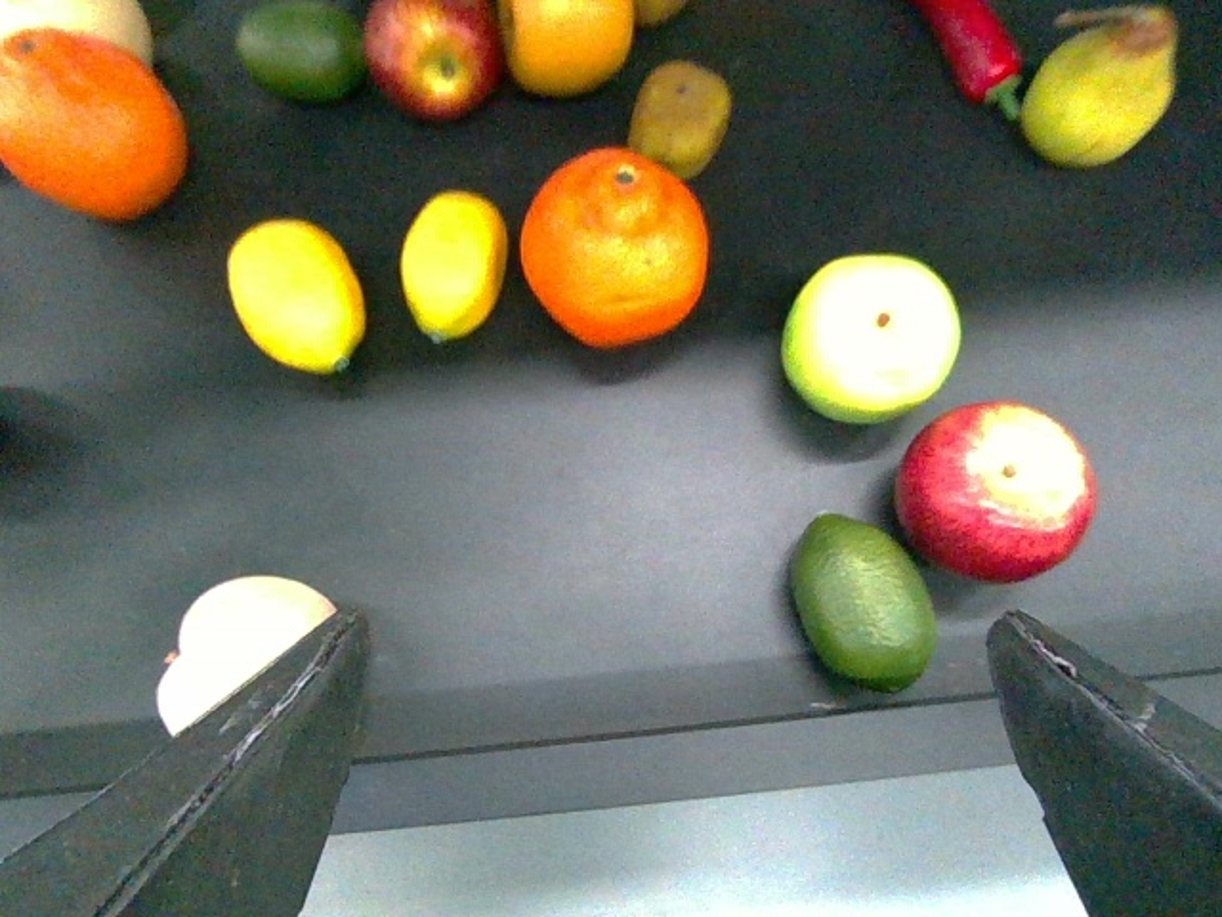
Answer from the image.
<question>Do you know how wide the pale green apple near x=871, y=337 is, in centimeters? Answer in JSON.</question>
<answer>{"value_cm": 8.6}</answer>
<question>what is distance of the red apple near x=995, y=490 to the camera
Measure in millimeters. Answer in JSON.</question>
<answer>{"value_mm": 336}</answer>
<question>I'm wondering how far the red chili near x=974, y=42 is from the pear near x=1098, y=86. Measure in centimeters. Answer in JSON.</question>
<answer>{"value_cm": 8.8}</answer>
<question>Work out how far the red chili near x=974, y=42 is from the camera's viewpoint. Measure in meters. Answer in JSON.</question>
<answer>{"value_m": 0.470}</answer>
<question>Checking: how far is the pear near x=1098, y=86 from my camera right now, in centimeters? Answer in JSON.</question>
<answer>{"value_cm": 41.6}</answer>
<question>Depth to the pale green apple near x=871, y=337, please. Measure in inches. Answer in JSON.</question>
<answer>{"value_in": 14.2}</answer>
